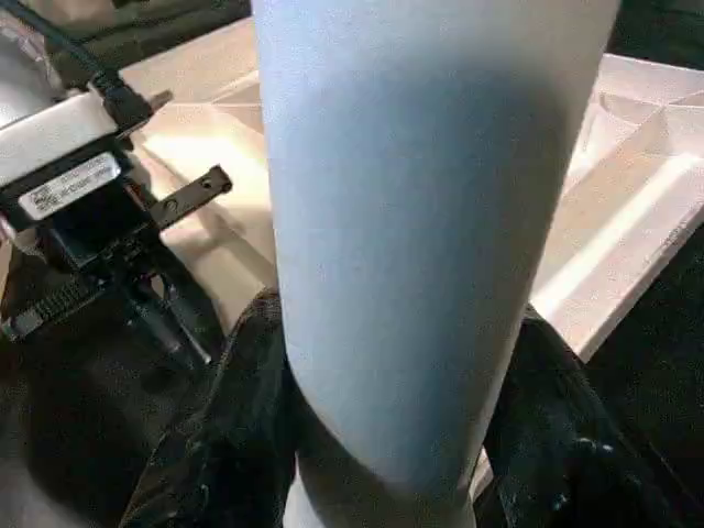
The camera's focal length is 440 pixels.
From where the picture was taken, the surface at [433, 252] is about 5 centimeters away.
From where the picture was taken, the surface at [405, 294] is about 6 centimeters away.
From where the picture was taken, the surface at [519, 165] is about 5 centimeters away.
